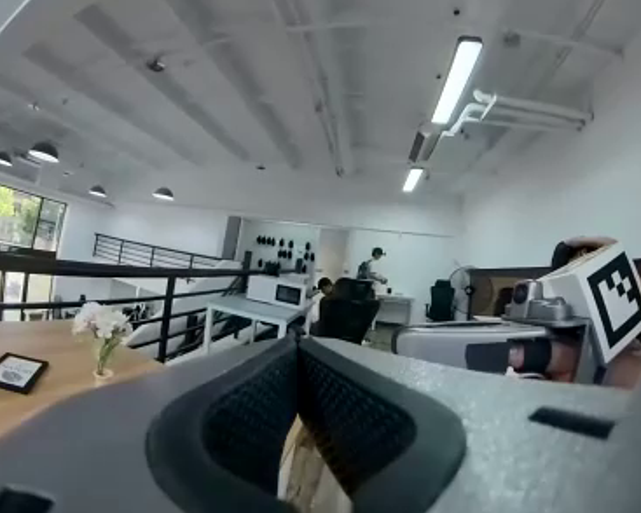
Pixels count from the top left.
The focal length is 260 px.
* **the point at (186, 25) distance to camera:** 191 cm.
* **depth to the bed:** No bed in view.
